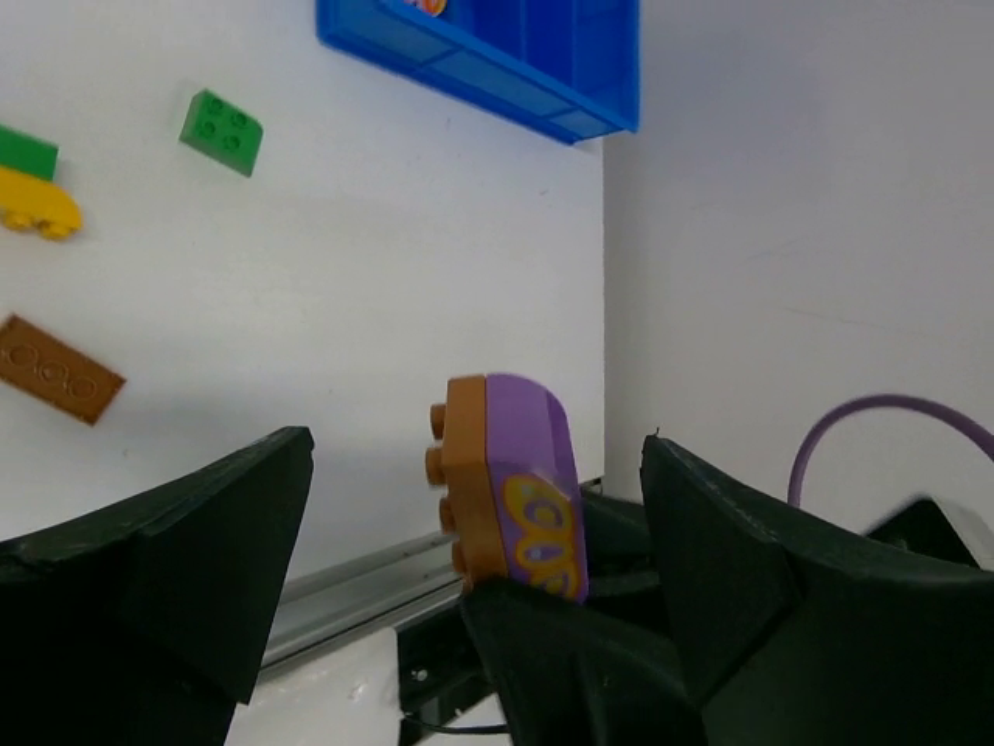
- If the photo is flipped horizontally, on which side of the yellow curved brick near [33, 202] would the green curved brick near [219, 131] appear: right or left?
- Left.
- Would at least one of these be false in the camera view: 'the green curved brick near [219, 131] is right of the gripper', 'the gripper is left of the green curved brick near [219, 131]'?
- Yes.
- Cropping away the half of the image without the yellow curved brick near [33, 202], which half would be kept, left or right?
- Left.
